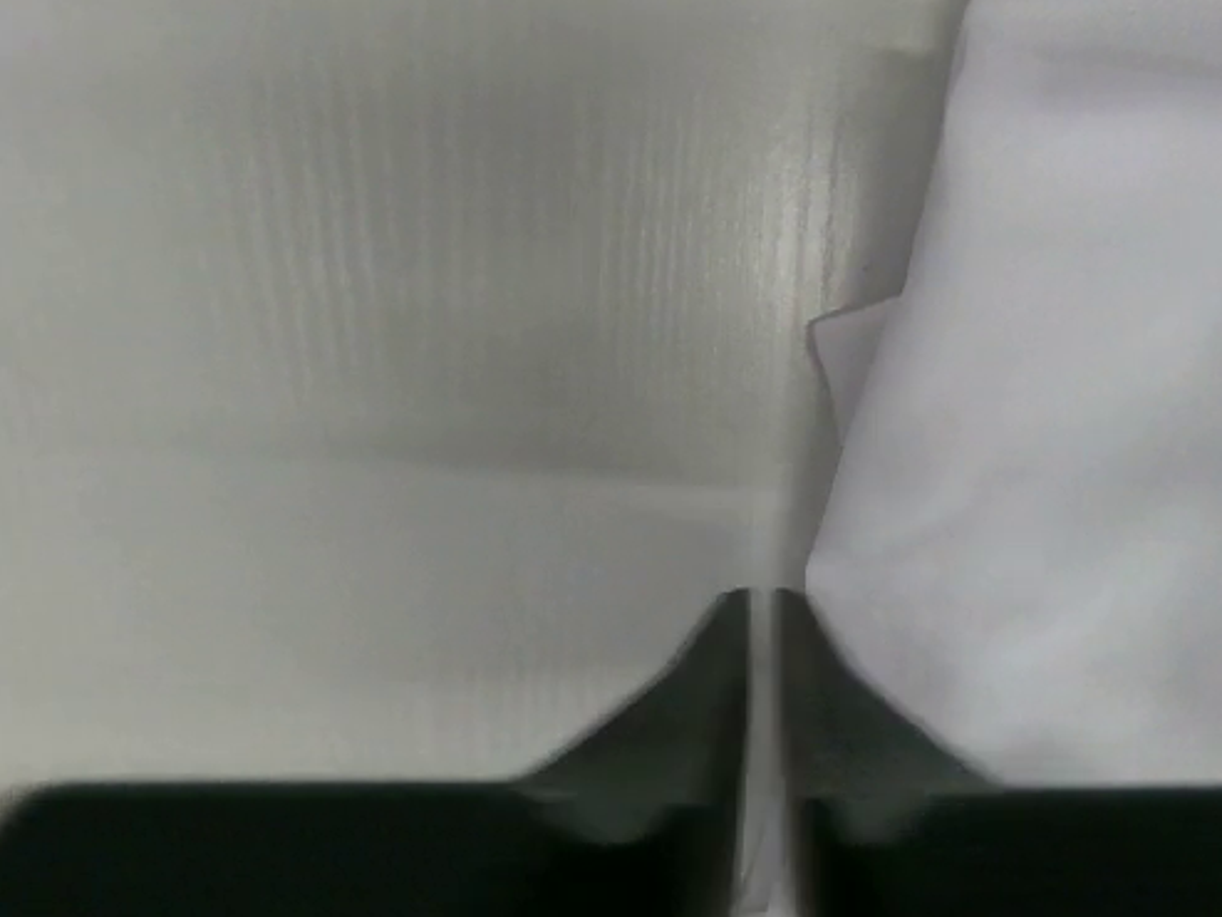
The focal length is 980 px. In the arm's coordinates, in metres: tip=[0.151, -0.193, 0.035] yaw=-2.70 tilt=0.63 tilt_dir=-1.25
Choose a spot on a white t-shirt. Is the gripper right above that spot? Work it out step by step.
White t-shirt: at (1188, 387)
Spot straight below the gripper: (726, 564)
Error right in the image ≈ 0.074 m
Error up in the image ≈ 0.035 m
Image right, in the arm's axes = (cos(yaw), sin(yaw)) = (cos(-2.70), sin(-2.70)) = (-0.904, -0.427)
Image up, in the arm's axes = (-sin(yaw), cos(yaw)) = (0.427, -0.904)
Move = error right * image right + error up * image up = 0.074 * (-0.904, -0.427) + 0.035 * (0.427, -0.904) = (-0.052, -0.063) m
New position = tip + move = (0.151, -0.193) + (-0.052, -0.063) = (0.099, -0.256) m
Length of the move = sqrt((-0.052)^2 + (-0.063)^2) = 0.082 m
Lined up (within 0.02 m)? 0.082 >= 0.02, so no
